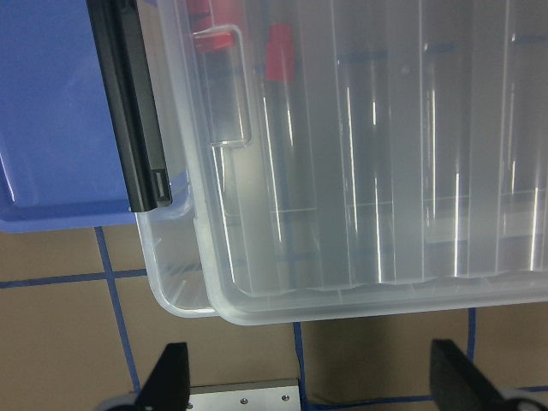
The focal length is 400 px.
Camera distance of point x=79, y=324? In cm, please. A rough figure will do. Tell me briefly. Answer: 54 cm.
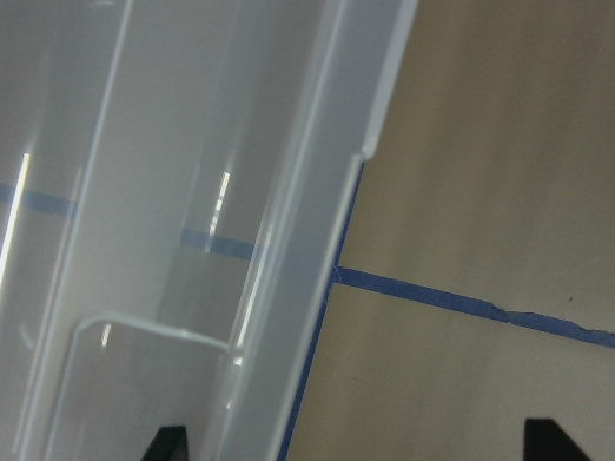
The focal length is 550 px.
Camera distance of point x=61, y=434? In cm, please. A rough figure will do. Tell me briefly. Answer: 33 cm.
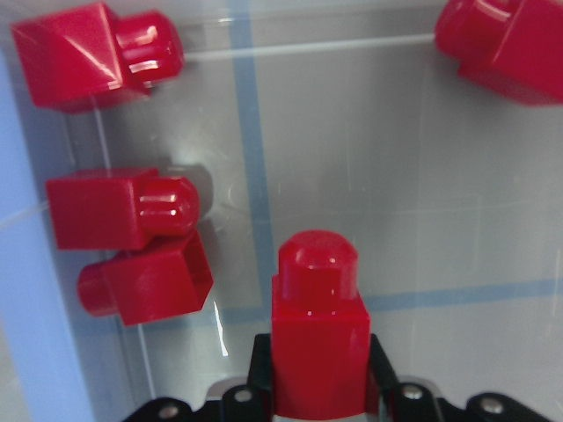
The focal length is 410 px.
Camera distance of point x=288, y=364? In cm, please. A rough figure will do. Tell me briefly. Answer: 13 cm.
